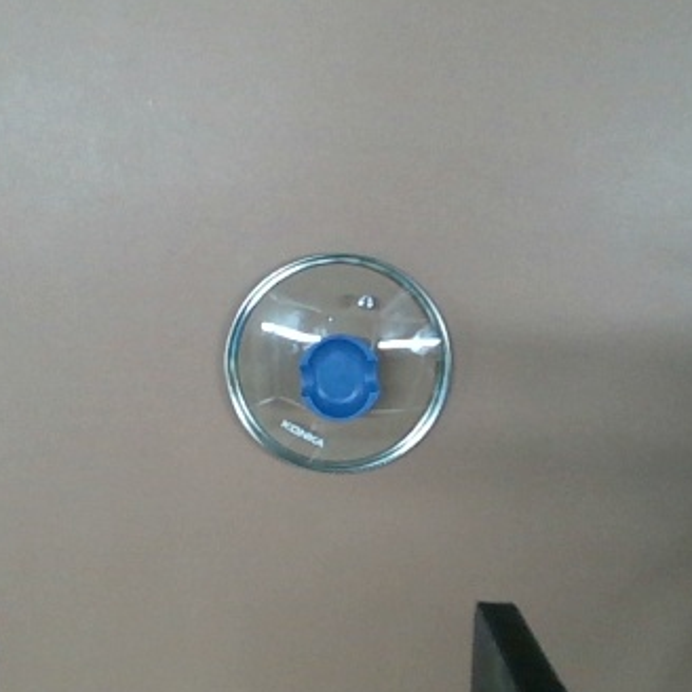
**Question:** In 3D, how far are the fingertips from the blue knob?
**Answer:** around 16.3 inches

